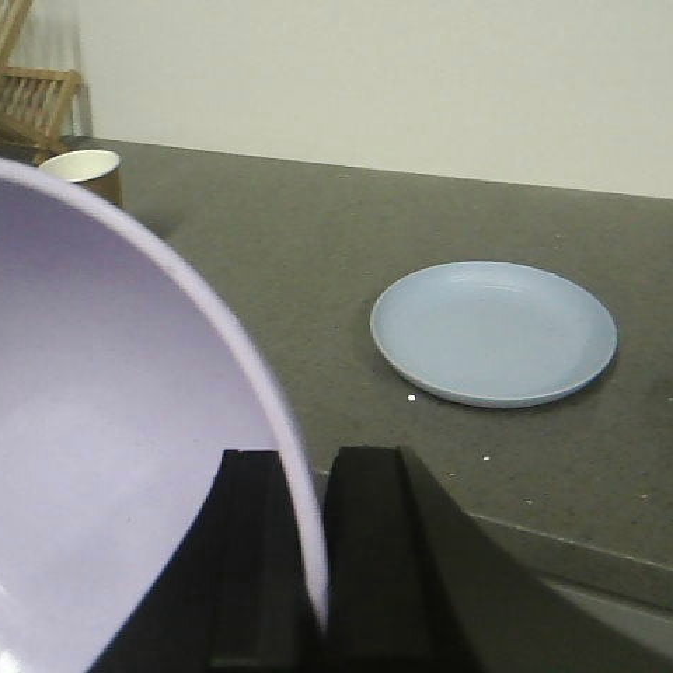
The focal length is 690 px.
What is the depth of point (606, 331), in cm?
64.8
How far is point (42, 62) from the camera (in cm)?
117.0
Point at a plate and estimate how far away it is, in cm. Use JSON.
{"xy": [477, 332], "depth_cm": 67.3}
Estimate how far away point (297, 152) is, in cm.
111.7
